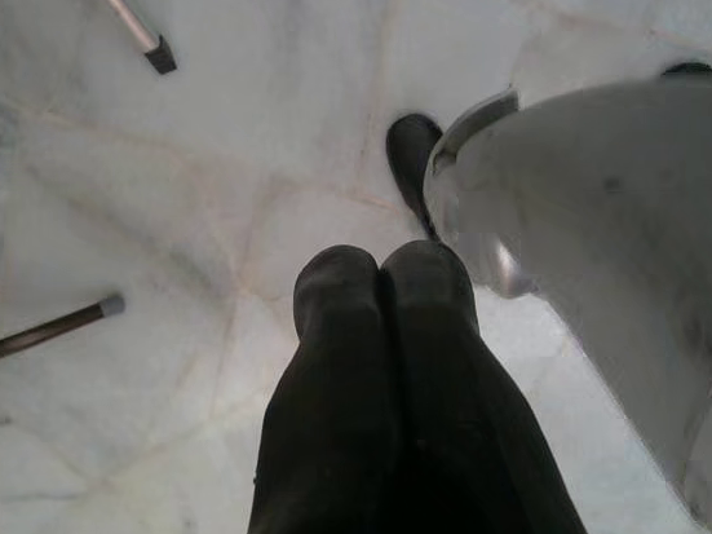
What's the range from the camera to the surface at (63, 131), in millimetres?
585 millimetres
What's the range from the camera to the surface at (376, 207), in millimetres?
601 millimetres
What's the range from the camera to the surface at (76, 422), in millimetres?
693 millimetres
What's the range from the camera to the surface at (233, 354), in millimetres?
656 millimetres
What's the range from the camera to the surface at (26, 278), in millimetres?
638 millimetres
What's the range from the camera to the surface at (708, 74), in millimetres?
558 millimetres
